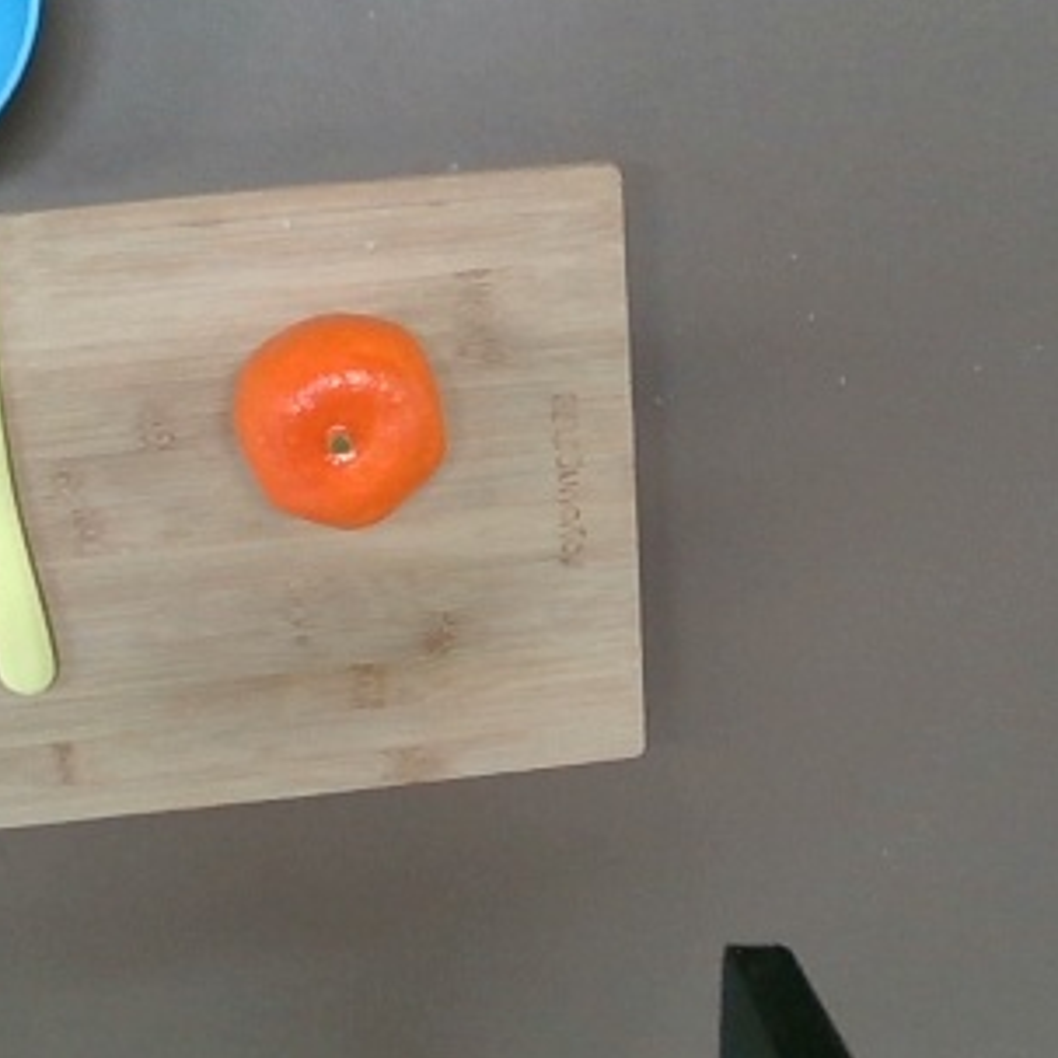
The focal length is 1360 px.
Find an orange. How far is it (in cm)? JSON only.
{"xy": [336, 406], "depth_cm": 44.6}
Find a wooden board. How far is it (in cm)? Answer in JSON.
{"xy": [249, 651], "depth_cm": 52.5}
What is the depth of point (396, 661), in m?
0.53
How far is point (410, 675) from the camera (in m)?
0.53
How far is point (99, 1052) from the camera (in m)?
0.58
